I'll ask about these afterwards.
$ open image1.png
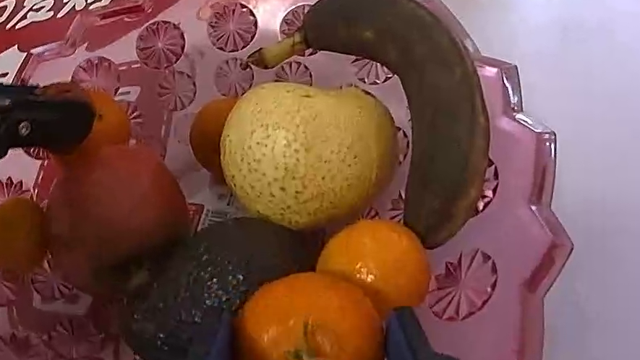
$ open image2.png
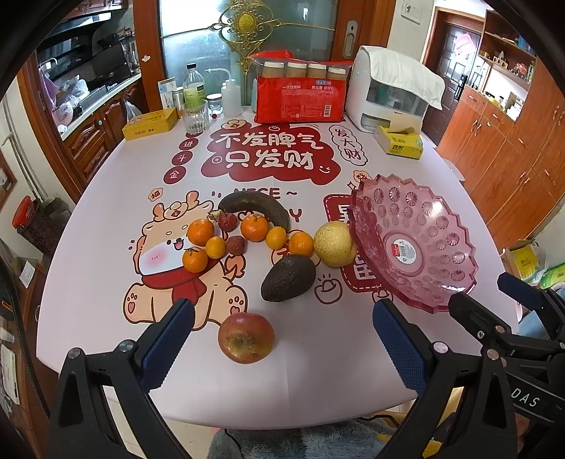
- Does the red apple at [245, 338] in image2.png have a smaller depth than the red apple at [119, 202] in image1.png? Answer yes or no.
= No
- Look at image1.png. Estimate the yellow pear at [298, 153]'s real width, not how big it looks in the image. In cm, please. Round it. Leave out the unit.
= 7
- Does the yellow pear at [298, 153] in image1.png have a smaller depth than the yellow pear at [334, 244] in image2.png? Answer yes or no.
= Yes
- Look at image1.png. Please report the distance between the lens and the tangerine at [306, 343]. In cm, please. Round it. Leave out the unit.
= 11
